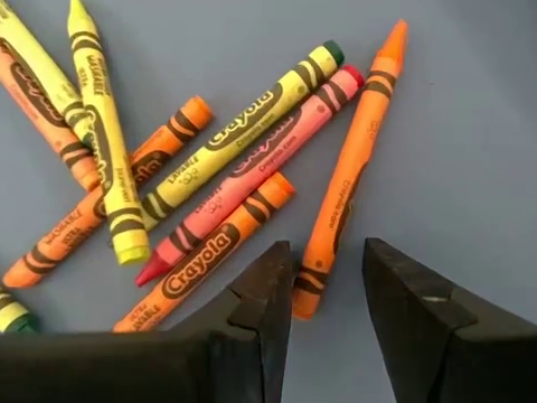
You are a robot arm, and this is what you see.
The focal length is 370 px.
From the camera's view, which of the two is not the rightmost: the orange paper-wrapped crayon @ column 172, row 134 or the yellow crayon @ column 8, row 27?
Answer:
the yellow crayon
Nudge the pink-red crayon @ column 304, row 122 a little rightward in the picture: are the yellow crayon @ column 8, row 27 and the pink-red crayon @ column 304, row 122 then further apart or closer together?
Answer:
further apart
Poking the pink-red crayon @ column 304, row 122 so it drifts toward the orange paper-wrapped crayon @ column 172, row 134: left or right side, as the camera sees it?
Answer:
right
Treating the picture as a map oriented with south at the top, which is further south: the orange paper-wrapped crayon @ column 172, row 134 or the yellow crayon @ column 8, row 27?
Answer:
the yellow crayon
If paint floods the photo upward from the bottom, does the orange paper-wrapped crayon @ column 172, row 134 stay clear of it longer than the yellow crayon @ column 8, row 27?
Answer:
no
